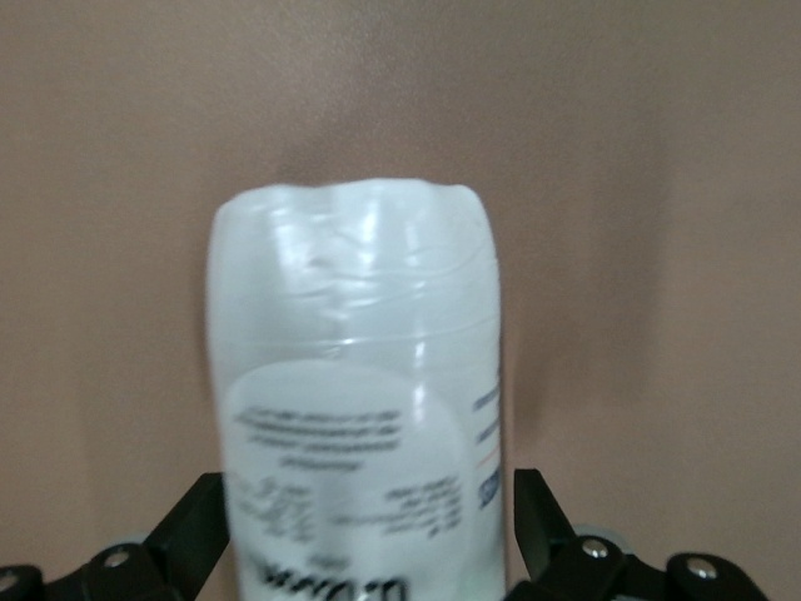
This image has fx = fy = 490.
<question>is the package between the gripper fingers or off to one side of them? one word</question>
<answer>Between</answer>
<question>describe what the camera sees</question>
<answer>A white, roughly cylindrical package with a shiny plastic-looking top and blurry dark print sits between two black gripper fingers. The background is a plain brownish-tan surface with soft shadows.</answer>
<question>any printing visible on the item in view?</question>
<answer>Yes, dark printed text.</answer>
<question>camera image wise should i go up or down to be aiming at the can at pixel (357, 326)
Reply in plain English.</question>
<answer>For the jaws to point directly at the can at pixel (357, 326), the camera frame direction is up.</answer>
